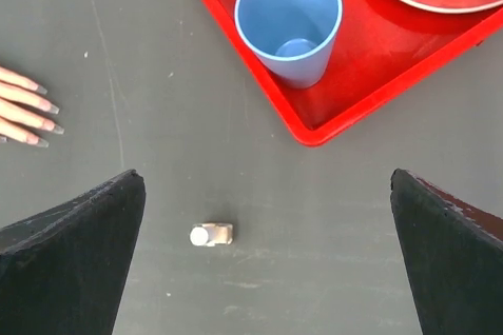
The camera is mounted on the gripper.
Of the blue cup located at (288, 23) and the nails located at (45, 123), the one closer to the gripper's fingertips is the blue cup.
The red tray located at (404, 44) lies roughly 35.2 centimeters from the fingertips.
